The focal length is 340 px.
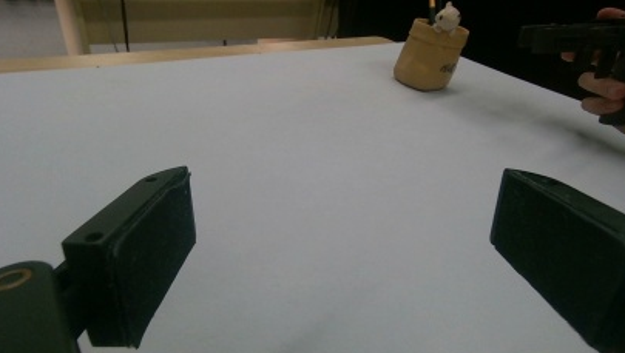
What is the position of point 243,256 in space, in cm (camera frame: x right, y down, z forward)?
(-3.8, 4.4, 18.2)

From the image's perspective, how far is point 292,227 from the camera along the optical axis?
0.21 metres

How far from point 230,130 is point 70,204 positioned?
0.13 meters

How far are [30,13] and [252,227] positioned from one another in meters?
3.24

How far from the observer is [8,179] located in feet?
0.65

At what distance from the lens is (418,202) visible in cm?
25.0

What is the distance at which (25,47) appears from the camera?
1.95m

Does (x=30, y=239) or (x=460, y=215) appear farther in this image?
(x=460, y=215)

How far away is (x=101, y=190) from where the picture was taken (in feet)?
0.67

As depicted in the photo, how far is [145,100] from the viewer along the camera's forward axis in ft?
0.99

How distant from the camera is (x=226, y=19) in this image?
1601mm

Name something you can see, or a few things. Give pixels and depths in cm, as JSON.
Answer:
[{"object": "pot", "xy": [429, 56], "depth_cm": 42.6}]

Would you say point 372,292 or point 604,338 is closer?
point 604,338

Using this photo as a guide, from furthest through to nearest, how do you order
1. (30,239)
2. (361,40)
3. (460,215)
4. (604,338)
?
(361,40) → (460,215) → (30,239) → (604,338)

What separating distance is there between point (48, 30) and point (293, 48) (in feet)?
8.21

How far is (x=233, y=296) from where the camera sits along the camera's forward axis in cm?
16.2

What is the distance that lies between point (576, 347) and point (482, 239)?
0.07 m

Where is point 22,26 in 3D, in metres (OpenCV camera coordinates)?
(-1.911, -0.986, 2.175)
